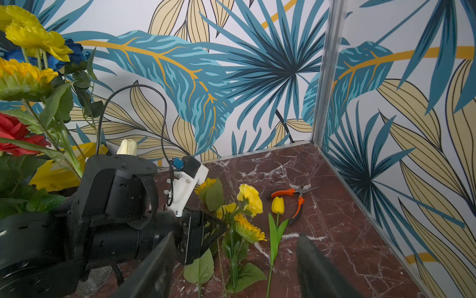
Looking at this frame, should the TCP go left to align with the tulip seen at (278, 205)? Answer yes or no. no
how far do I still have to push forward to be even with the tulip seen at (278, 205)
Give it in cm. 30.1 cm
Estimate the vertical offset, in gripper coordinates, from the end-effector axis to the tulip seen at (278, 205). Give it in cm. down by 26.9 cm
